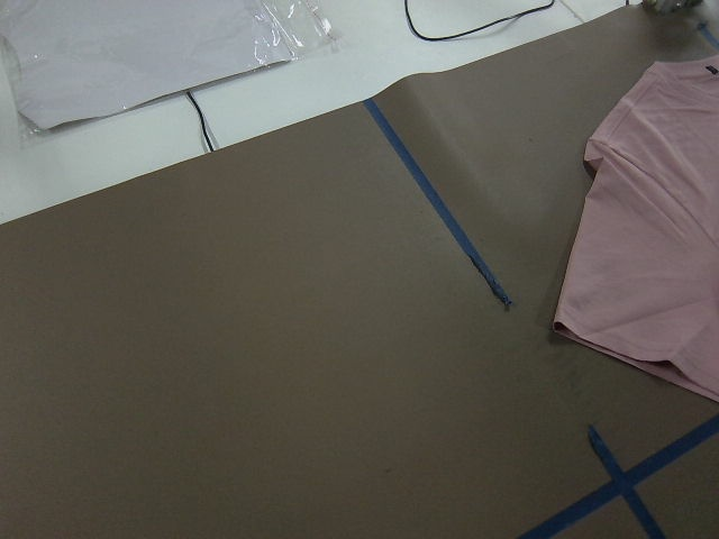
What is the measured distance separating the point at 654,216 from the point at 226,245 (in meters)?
0.379

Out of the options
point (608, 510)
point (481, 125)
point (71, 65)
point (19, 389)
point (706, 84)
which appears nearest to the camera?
point (608, 510)

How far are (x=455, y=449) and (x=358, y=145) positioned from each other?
28.6cm

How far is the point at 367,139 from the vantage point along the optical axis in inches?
19.73

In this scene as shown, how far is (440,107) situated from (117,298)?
13.70 inches

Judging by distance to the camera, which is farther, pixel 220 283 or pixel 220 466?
pixel 220 283

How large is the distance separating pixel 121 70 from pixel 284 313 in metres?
0.463

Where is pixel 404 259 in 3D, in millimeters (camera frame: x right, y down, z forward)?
(38, -11, 441)

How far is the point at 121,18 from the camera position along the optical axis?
2.327 feet

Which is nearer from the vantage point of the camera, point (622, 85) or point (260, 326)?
point (260, 326)

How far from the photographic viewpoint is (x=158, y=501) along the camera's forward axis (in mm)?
350

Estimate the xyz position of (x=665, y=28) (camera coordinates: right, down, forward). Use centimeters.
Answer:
(34.7, -27.8, 59.0)

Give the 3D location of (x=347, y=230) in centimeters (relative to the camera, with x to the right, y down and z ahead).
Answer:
(-1.1, -3.6, 45.3)

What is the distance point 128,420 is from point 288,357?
12.1 cm

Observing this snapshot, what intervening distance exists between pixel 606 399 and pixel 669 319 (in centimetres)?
9.2

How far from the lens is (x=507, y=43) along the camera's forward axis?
2.398 feet

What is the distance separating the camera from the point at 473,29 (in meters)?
0.740

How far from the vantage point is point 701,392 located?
0.395 m

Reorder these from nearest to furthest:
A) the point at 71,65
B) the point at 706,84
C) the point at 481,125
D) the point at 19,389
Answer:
the point at 19,389
the point at 481,125
the point at 706,84
the point at 71,65

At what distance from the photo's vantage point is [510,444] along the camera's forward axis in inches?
14.72

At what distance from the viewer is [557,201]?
474 mm

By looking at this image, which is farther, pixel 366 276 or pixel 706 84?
pixel 706 84

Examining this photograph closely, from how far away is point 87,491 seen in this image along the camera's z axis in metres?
0.351
